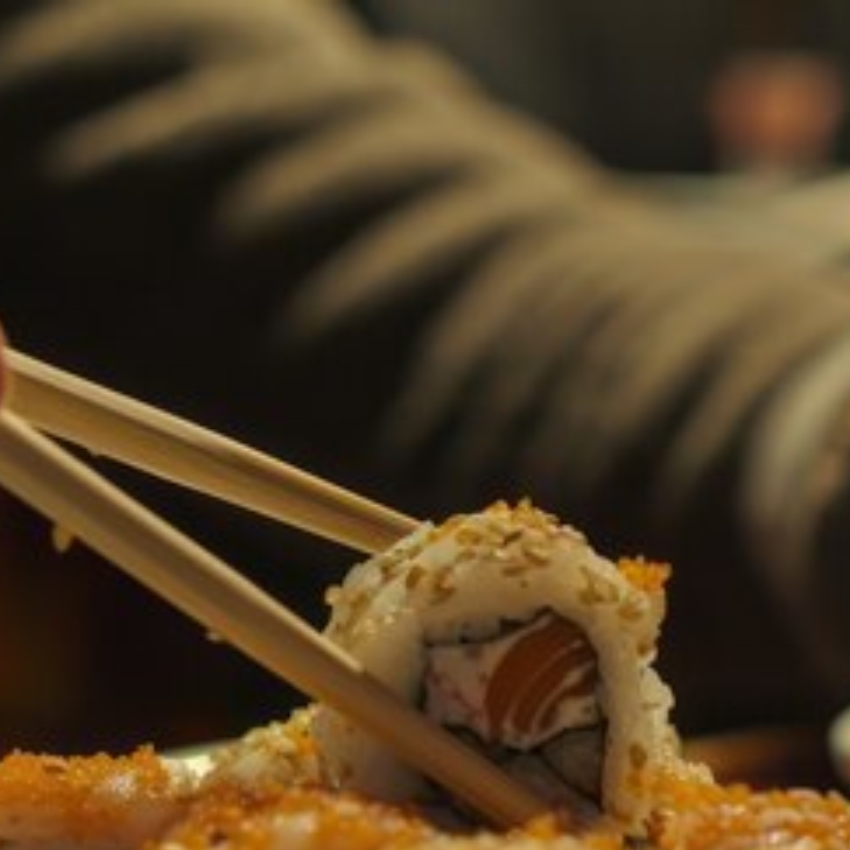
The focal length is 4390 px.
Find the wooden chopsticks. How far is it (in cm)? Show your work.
Location: (204, 568)
Endpoints: (15, 386), (540, 813)
Span in pixels = sqrt((540 - 15)^2 + (813 - 386)^2) = 677 px
True span ≈ 7.3 cm
Distance from the camera = focal length * true span / span in pixels = 4390 * 7.3 / 677 = 47.3 cm
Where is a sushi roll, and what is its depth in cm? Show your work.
Location: (512, 659)
Endpoints: (330, 599), (701, 767)
Span in pixels = sqrt((701 - 330)^2 + (767 - 599)^2) = 407 px
True span ≈ 4.6 cm
Distance from the camera = focal length * true span / span in pixels = 4390 * 4.6 / 407 = 49.6 cm
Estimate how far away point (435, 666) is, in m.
0.496
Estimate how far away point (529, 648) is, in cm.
49.8
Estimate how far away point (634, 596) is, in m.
0.498
